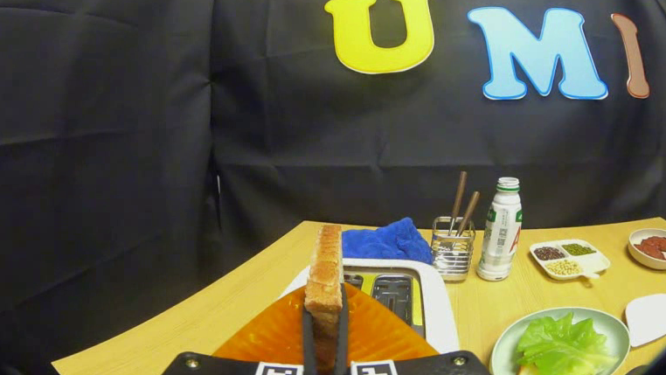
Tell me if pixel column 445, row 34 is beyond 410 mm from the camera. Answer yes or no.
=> yes
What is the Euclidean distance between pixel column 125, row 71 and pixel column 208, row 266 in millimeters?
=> They're about 816 mm apart.
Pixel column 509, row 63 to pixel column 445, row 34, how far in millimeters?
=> It comes to 184 mm.
